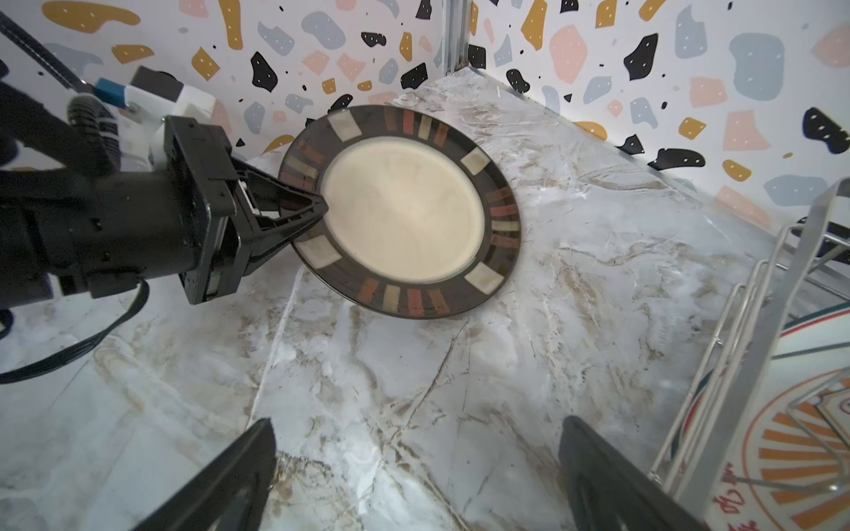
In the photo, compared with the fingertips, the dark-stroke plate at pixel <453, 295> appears higher.
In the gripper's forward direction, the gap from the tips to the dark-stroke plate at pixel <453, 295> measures 145 millimeters.
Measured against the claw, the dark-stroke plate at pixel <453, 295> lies right.
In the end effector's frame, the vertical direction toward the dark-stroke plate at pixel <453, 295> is down.
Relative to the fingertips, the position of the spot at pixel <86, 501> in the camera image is lower.
